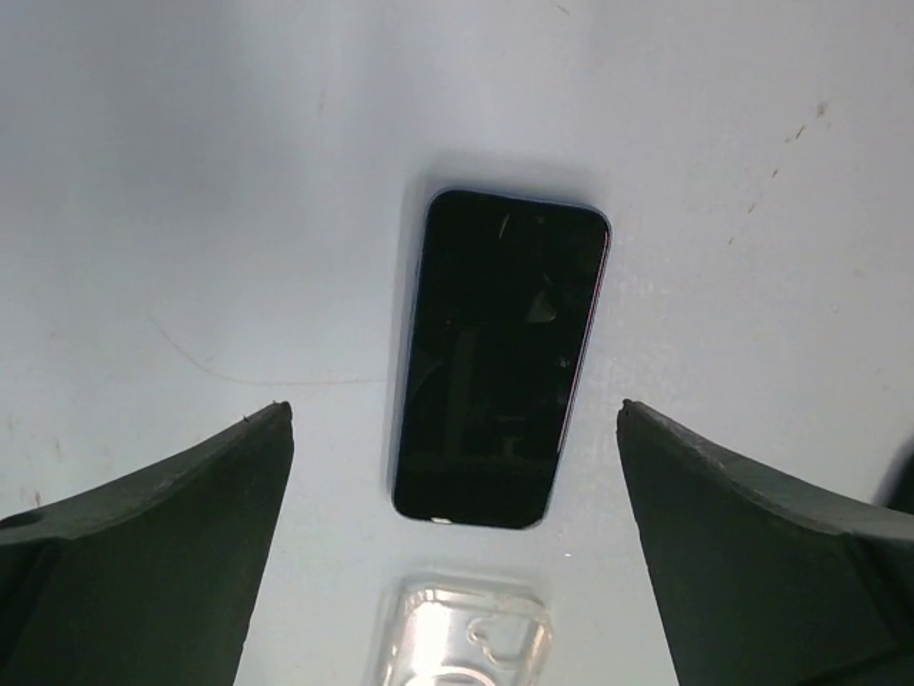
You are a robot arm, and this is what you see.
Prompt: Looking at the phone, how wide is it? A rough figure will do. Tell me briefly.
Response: Around 70 mm across.

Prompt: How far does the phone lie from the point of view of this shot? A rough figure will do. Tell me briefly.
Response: Approximately 212 mm.

